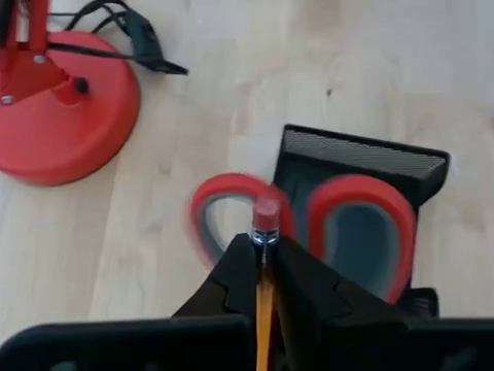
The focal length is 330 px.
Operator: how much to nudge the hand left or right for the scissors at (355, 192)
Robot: 0.026 m right
